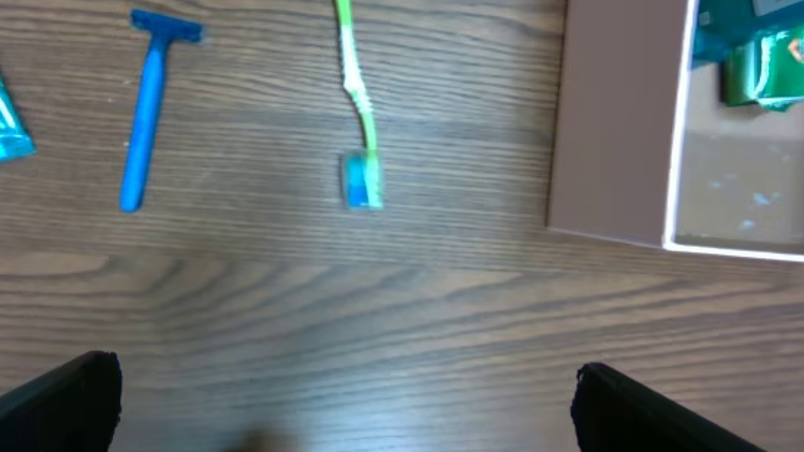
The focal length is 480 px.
jaw tip to the blue razor at column 169, row 28 distance	0.238 m
